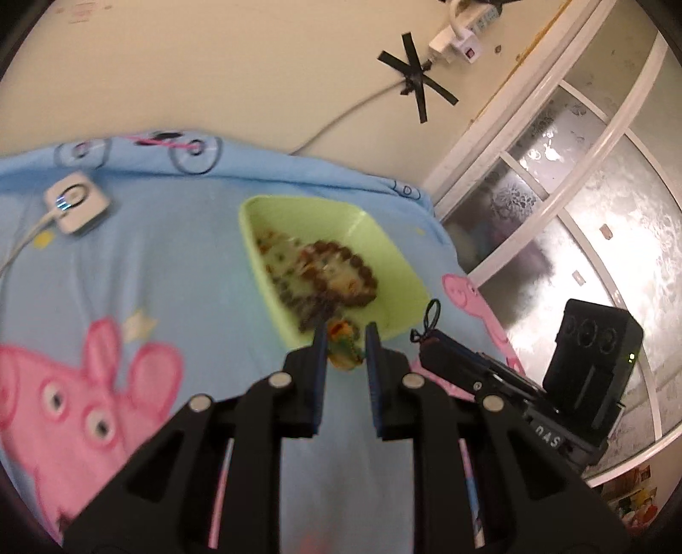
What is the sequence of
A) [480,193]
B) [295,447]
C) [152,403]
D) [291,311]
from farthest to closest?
[480,193], [291,311], [295,447], [152,403]

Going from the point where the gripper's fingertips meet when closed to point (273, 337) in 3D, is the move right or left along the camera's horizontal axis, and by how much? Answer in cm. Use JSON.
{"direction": "left", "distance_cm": 6.2}

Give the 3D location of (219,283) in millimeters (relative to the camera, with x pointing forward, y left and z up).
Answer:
(221, 114, -12)

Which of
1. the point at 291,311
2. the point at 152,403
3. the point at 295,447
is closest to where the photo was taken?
the point at 152,403

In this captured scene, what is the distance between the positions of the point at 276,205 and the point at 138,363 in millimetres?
201

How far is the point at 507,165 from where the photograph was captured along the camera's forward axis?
20.38 inches

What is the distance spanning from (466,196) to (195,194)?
616 mm

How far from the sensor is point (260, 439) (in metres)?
0.055

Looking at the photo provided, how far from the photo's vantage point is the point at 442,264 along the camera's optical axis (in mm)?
474

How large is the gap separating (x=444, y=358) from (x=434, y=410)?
0.082 metres

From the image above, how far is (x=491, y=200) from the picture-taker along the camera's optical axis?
0.567m

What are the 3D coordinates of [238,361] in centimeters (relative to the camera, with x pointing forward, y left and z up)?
(18.8, 8.4, -7.2)

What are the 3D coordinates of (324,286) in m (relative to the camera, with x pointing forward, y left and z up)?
(0.270, 0.021, -0.016)

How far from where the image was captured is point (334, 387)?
0.216m

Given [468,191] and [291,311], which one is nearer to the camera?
[291,311]

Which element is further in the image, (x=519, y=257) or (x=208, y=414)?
(x=519, y=257)

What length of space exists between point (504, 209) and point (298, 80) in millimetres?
530

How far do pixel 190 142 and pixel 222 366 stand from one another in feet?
0.866

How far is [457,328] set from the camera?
36.3 centimetres

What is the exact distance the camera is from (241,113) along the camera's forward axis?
28.8 centimetres

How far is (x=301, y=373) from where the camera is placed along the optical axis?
0.281 ft

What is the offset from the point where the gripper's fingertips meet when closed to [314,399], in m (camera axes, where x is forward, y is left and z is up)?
(-0.055, 0.009, -0.006)

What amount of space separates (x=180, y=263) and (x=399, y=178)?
1.658 feet

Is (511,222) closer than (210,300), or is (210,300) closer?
(210,300)

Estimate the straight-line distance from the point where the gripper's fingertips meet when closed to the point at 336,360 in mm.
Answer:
25

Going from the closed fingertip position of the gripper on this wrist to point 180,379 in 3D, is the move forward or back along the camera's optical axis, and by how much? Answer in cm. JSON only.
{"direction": "forward", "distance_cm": 2.2}

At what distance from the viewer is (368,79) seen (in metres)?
0.328
